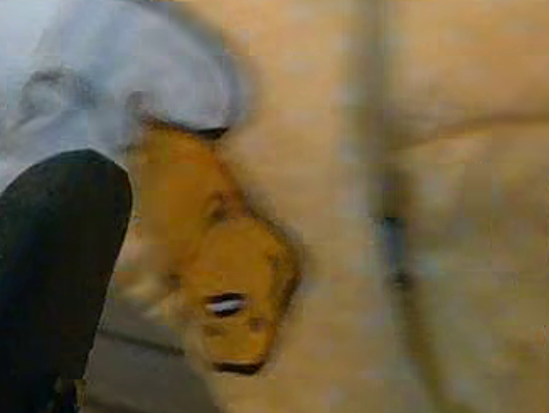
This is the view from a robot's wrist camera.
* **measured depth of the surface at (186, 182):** 0.369 meters
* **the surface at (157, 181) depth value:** 0.387 meters
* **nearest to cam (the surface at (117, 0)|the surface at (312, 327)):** The surface at (312, 327)
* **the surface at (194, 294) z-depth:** 0.383 meters
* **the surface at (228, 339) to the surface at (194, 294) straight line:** 0.032 meters
